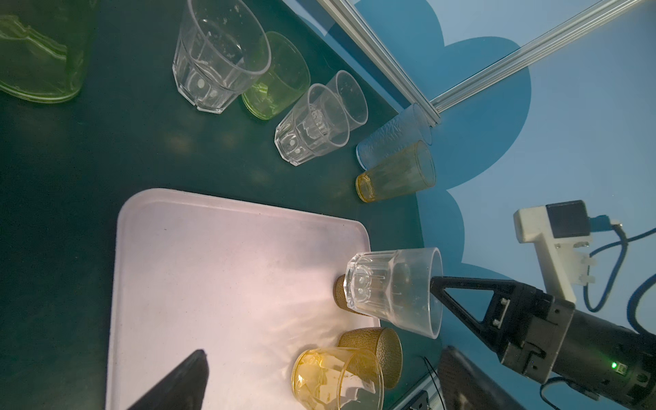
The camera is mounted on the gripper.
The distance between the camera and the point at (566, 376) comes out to 187 mm.
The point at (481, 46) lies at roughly 589 mm from the camera.
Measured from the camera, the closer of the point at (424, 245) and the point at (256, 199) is the point at (256, 199).
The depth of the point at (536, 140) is 581 mm.
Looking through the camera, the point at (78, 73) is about 177 mm away.
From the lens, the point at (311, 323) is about 330 mm away.
